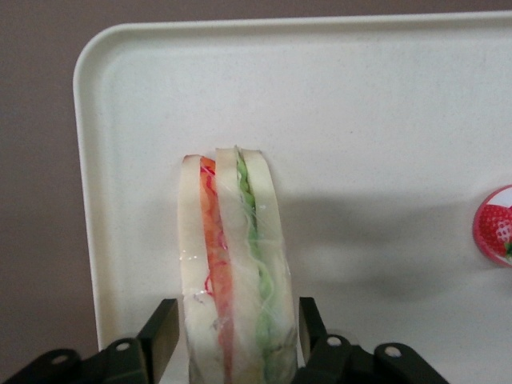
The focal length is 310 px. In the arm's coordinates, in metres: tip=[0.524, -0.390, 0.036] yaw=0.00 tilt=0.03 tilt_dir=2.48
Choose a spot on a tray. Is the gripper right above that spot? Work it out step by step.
Tray: pixel (385, 104)
Spot straight below the gripper: (235, 296)
Offset right in the image ≈ 0.085 m
Offset up in the image ≈ 0.102 m
Image right, in the arm's axes = (cos(yaw), sin(yaw)) = (cos(0.00), sin(0.00)) = (1.000, 0.000)
Image up, in the arm's axes = (-sin(yaw), cos(yaw)) = (0.000, 1.000)
Move = offset right · image right + offset up · image up = 0.085 · (1.000, 0.000) + 0.102 · (0.000, 1.000) = (0.085, 0.102) m
Goal = tip + move = (0.524, -0.390) + (0.085, 0.102) = (0.609, -0.288) m
Distance to move = √(0.085² + 0.102²) = 0.133 m
Lined up (within 0.02 m)? 0.133 ≥ 0.02, so no
